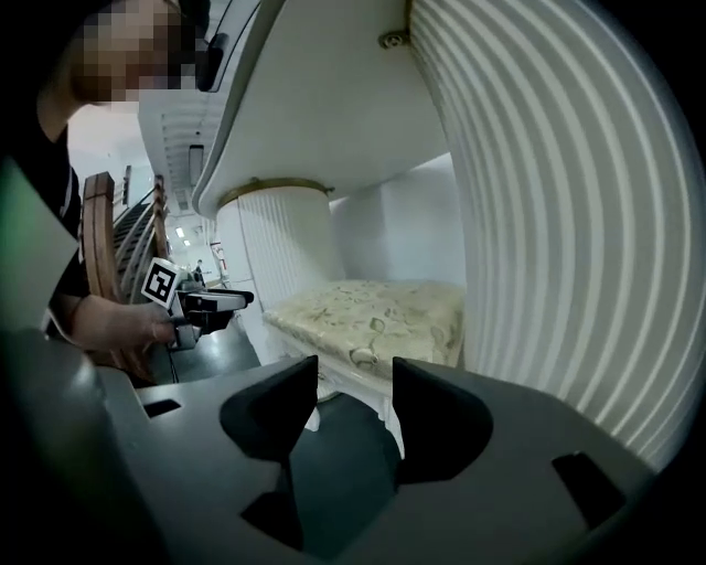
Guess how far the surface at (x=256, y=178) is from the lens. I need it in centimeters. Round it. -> It's 34 centimeters away.
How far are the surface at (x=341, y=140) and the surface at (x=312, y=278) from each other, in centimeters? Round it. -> They're about 35 centimeters apart.
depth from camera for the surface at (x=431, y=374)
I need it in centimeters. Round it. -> That's 7 centimeters.
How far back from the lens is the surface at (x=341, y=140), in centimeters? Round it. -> 28 centimeters from the camera.
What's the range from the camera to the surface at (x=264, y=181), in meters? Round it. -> The camera is 0.36 meters from the surface at (x=264, y=181).
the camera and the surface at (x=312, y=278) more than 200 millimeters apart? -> Yes
